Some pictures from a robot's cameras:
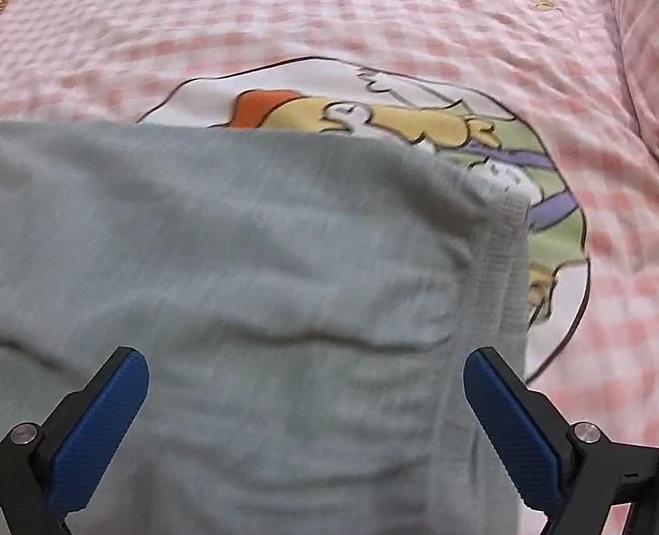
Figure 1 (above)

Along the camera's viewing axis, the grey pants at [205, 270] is 20 centimetres out.
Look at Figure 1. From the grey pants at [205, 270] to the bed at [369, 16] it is 31 centimetres.
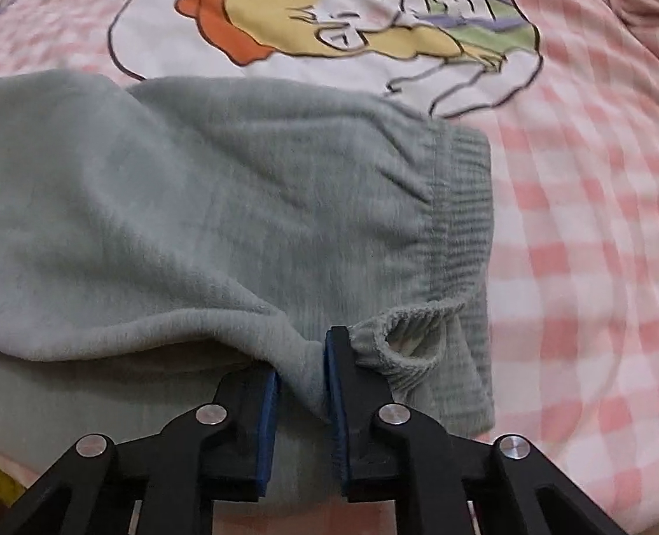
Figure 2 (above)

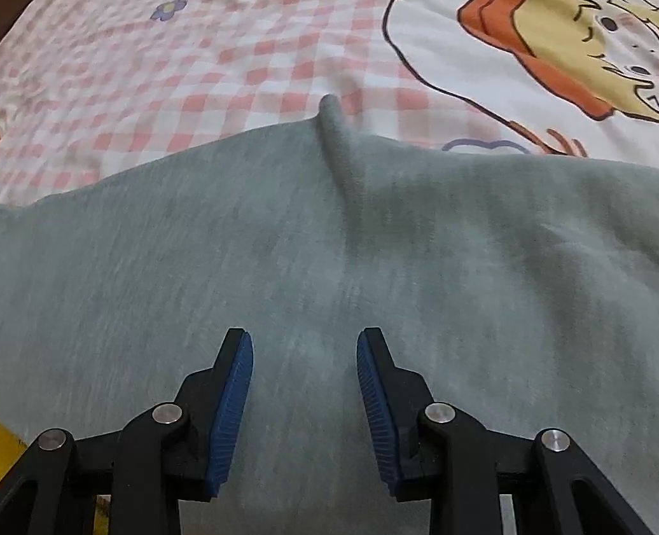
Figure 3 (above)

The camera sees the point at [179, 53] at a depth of 30 centimetres.
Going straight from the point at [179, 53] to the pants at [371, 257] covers 28 centimetres.
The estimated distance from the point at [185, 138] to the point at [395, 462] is 23 centimetres.
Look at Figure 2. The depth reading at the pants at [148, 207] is 13 centimetres.
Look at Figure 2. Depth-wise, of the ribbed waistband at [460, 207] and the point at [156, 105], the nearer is the ribbed waistband at [460, 207].
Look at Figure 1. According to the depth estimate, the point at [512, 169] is 24 centimetres from the camera.
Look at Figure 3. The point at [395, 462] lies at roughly 7 centimetres from the camera.
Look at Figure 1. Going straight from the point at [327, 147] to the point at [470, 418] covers 18 centimetres.
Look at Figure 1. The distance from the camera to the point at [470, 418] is 16 centimetres.
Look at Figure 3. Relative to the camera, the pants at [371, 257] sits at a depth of 16 centimetres.
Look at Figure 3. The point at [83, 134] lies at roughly 27 centimetres from the camera.
